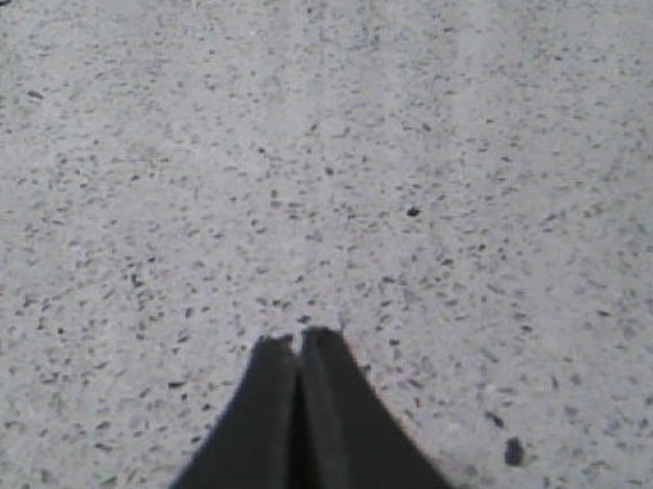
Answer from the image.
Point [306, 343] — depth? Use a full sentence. Point [306, 343] is at a depth of 11.3 centimetres.
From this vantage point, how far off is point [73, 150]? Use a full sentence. Relative to the camera, point [73, 150] sits at a depth of 23.3 centimetres.
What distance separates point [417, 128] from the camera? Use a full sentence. The depth of point [417, 128] is 23.6 centimetres.
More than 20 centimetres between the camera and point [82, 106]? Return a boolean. True
